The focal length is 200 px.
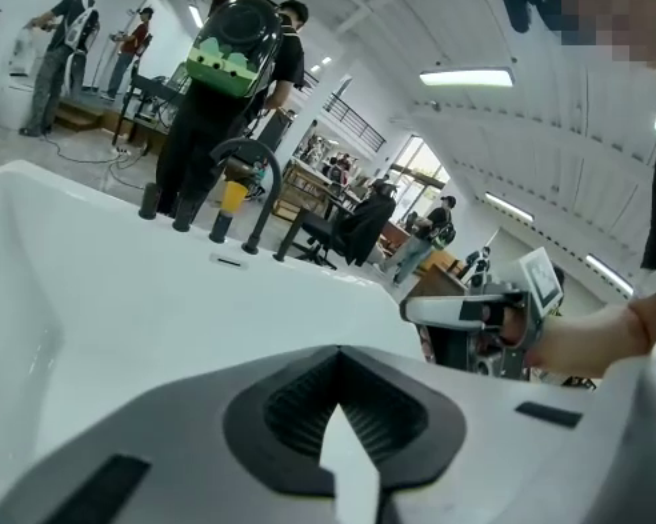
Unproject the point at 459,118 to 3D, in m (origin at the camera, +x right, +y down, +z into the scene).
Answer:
(1.807, -1.976, 2.078)

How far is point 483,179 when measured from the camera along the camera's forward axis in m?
3.33

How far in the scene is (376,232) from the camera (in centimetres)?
161.3

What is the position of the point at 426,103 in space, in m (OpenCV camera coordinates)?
(1.563, -2.542, 2.486)

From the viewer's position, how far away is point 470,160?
323.0cm

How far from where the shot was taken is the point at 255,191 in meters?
2.47

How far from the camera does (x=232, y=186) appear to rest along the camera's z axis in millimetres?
1826

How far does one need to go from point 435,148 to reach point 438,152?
119 millimetres

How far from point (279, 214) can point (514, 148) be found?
3505mm

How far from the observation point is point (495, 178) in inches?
120.71

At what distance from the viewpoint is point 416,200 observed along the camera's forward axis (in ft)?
14.51

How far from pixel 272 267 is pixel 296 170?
2.33m

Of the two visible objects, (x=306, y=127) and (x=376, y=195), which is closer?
(x=376, y=195)

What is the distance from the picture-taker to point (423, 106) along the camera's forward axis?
255.3cm

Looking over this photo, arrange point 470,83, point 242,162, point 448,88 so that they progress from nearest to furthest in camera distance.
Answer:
point 470,83 < point 448,88 < point 242,162

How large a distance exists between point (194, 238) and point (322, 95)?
292.1 cm

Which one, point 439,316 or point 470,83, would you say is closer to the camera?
point 439,316
